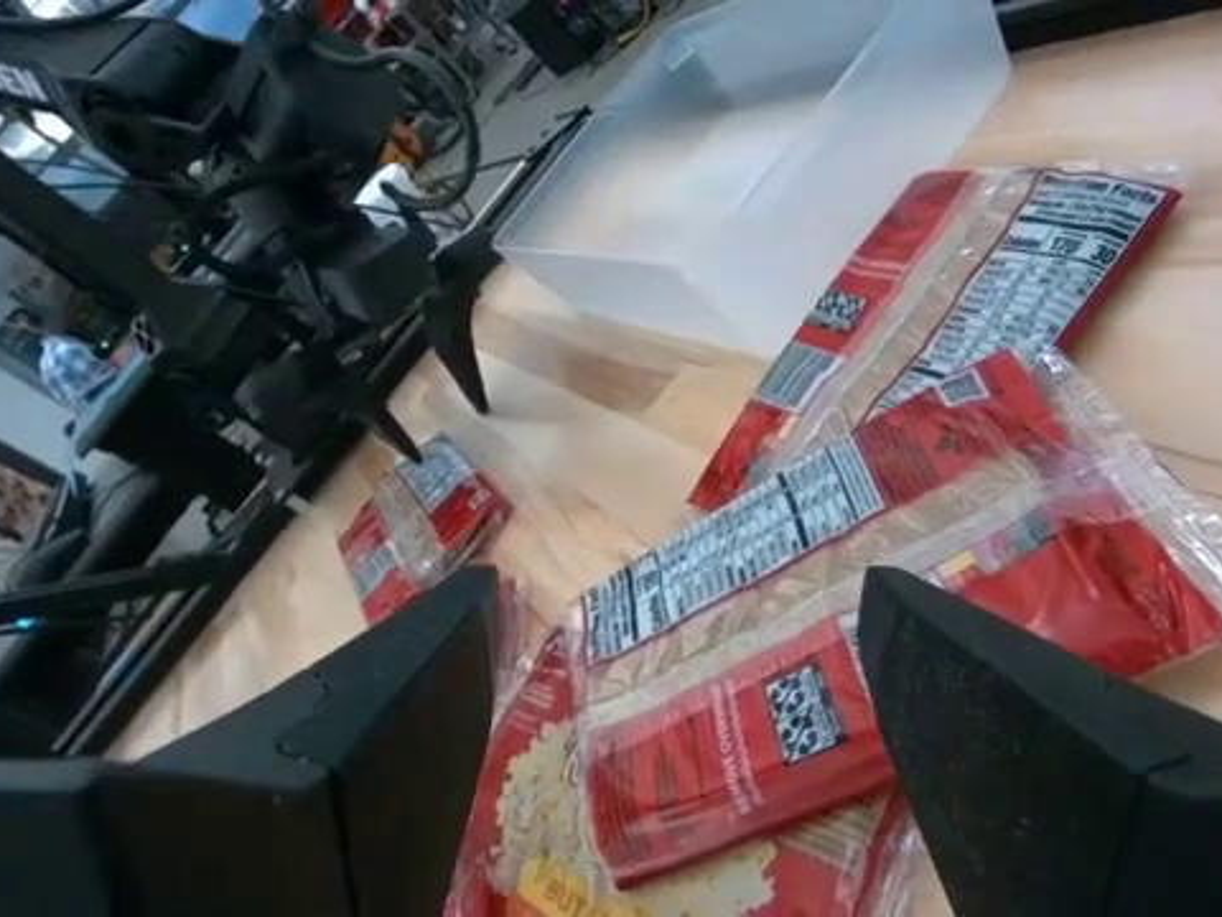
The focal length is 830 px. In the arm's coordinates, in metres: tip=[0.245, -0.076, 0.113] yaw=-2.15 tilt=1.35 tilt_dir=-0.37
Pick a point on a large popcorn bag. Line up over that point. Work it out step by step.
Large popcorn bag: pixel (821, 869)
Going straight down, the gripper lands at: (1082, 915)
Offset right in the picture ≈ -0.052 m
Offset up in the picture ≈ 0.023 m
Picture right, in the arm's axes = (cos(yaw), sin(yaw)) = (cos(-2.15), sin(-2.15)) = (-0.547, -0.837)
Picture up, in the arm's axes = (-sin(yaw), cos(yaw)) = (0.837, -0.547)
Move = offset right × picture right + offset up × picture up = -0.052 × (-0.547, -0.837) + 0.023 × (0.837, -0.547) = (0.048, 0.031) m
Target = tip + move = (0.245, -0.076) + (0.048, 0.031) = (0.293, -0.045) m
Distance to move = √(0.048² + 0.031²) = 0.057 m
Lined up before moving (within 0.02 m)? 0.057 ≥ 0.02, so no
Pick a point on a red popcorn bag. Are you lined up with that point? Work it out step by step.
Red popcorn bag: pixel (996, 255)
Going straight down, the gripper lands at: (1082, 915)
Offset right in the picture ≈ 0.066 m, ignoring height (the point only appears left of the landing spot because of the viewpoint)
Offset up in the picture ≈ 0.193 m
Picture right, in the arm's axes = (cos(yaw), sin(yaw)) = (cos(-2.15), sin(-2.15)) = (-0.547, -0.837)
Picture up, in the arm's axes = (-sin(yaw), cos(yaw)) = (0.837, -0.547)
Move = offset right × picture right + offset up × picture up = 0.066 × (-0.547, -0.837) + 0.193 × (0.837, -0.547) = (0.125, -0.161) m
Target = tip + move = (0.245, -0.076) + (0.125, -0.161) = (0.370, -0.237) m
Distance to move = √(0.125² + (-0.161)²) = 0.204 m
Lined up (within 0.02 m)? 0.204 ≥ 0.02, so no
